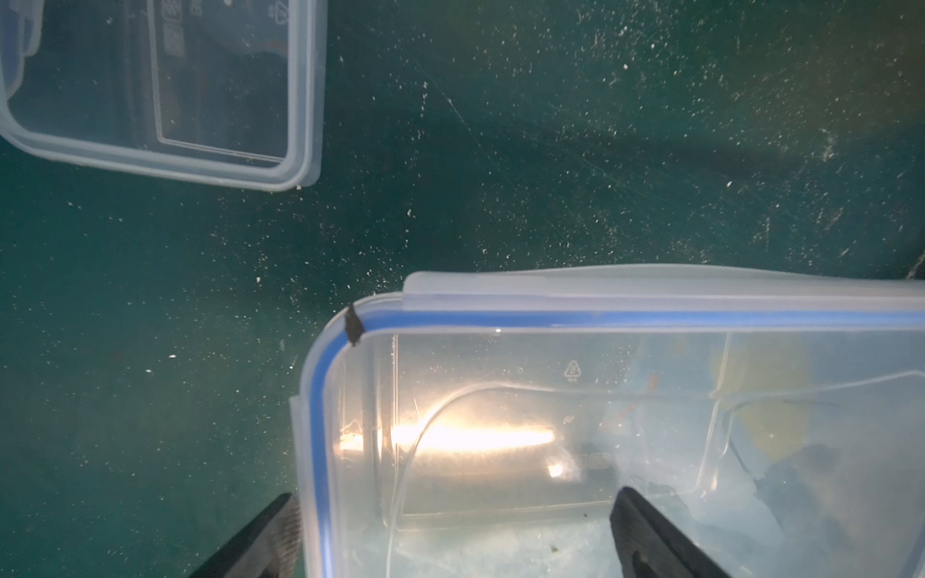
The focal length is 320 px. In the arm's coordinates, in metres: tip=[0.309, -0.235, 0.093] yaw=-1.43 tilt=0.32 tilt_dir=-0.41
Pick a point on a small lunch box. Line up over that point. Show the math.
Small lunch box: pixel (151, 89)
Going straight down, the gripper lands at: (432, 379)
Gap right in the image ~ -0.111 m
Gap up in the image ~ 0.124 m
Image right, in the arm's axes = (cos(yaw), sin(yaw)) = (cos(-1.43), sin(-1.43)) = (0.140, -0.990)
Image up, in the arm's axes = (-sin(yaw), cos(yaw)) = (0.990, 0.140)
Move = gap right * image right + gap up * image up = -0.111 * (0.140, -0.990) + 0.124 * (0.990, 0.140) = (0.107, 0.127) m
New position = tip + move = (0.309, -0.235) + (0.107, 0.127) = (0.416, -0.108) m
Distance to move = sqrt(0.107**2 + 0.127**2) = 0.166 m
Lined up to begin with (within 0.02 m)? 0.166 >= 0.02, so no
